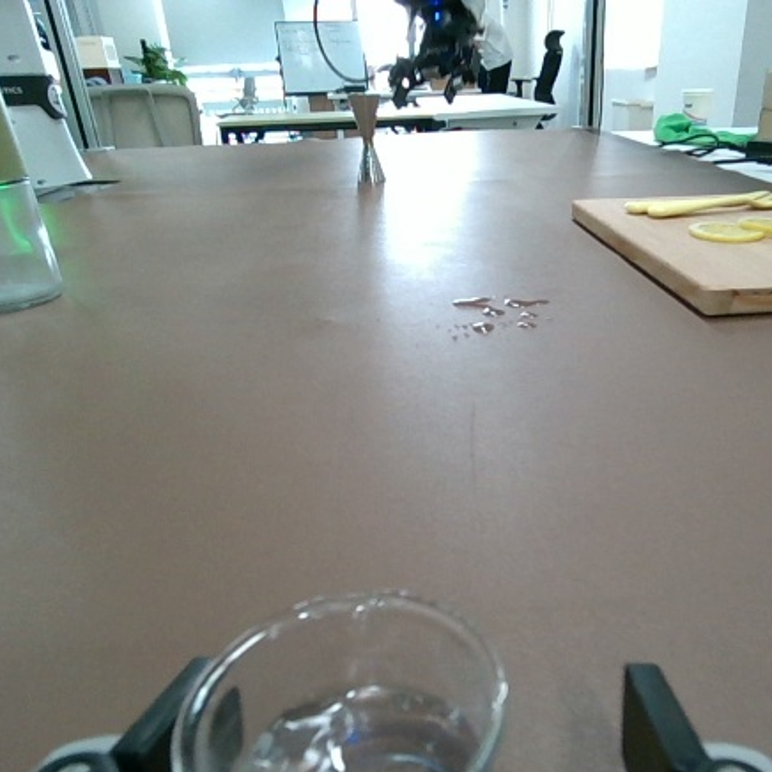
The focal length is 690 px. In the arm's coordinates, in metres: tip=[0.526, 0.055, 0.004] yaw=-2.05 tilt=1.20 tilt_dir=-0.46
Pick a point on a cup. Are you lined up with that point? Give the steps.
Cup: at (340, 726)
Where the gripper would land if it went straight down: (433, 685)
Offset right in the picture: about -0.020 m
Offset up in the picture: about -0.011 m
Picture right, in the arm's axes = (cos(yaw), sin(yaw)) = (cos(-2.05), sin(-2.05)) = (-0.461, -0.887)
Picture up, in the arm's axes = (-sin(yaw), cos(yaw)) = (0.887, -0.461)
Move = offset right * picture right + offset up * picture up = -0.020 * (-0.461, -0.887) + (-0.011) * (0.887, -0.461) = (-0.001, 0.023) m
New position = tip + move = (0.526, 0.055) + (-0.001, 0.023) = (0.525, 0.078) m
Length of the move = sqrt((-0.001)^2 + 0.023^2) = 0.023 m
Lined up (within 0.02 m)? 0.023 >= 0.02, so no
